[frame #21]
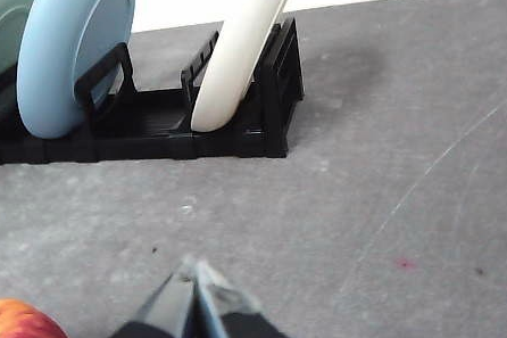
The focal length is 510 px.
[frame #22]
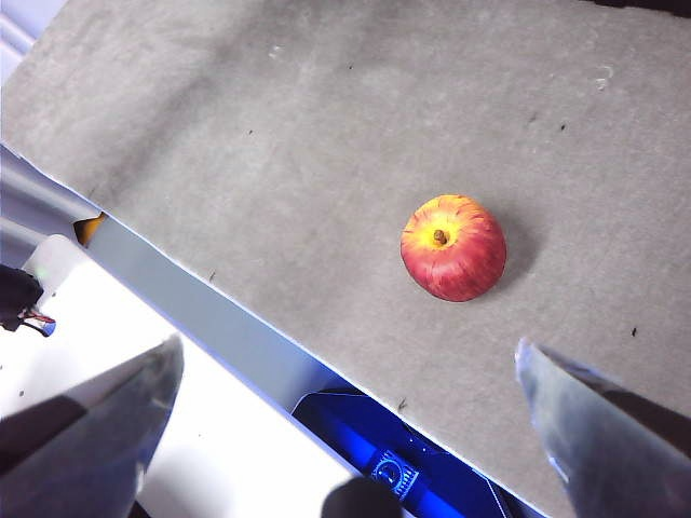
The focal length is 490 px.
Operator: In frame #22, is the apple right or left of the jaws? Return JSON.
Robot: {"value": "right"}
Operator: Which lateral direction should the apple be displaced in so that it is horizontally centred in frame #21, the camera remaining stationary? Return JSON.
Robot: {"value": "right"}
